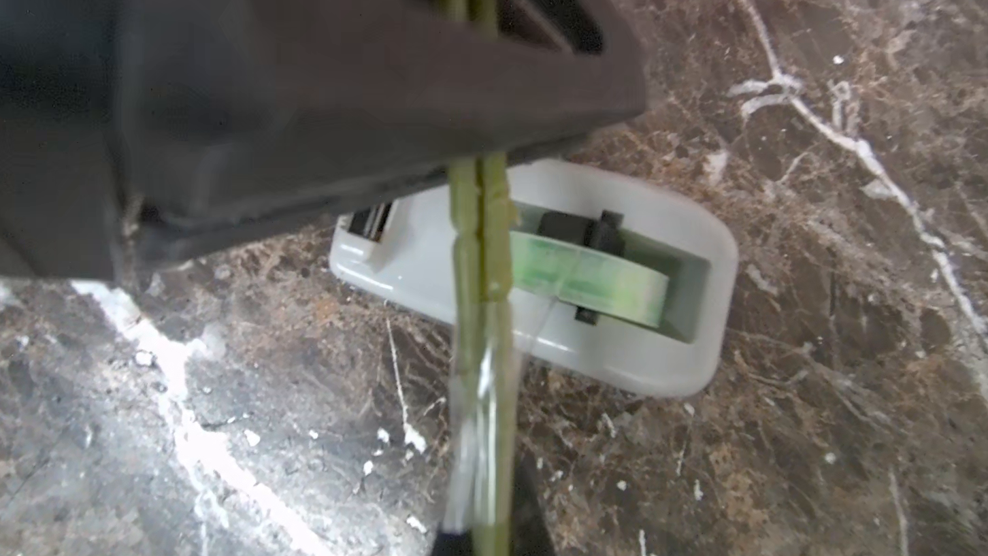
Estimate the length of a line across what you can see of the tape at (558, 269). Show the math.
True size ≈ 1.3 cm
Edges: (577, 305), (593, 249)
Size in the image = sqrt((593 - 577)^2 + (305 - 249)^2) = 58 px
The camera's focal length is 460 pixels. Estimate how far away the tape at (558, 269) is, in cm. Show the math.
Distance from the camera = focal length * true size / size in the image = 460 * 1.3 / 58 = 10.3 cm
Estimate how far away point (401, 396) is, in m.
0.158
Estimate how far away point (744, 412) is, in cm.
17.5
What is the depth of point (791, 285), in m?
0.185
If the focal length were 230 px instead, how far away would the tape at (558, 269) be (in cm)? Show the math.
Distance from the camera = focal length * true size / size in the image = 230 * 1.3 / 58 = 5.2 cm
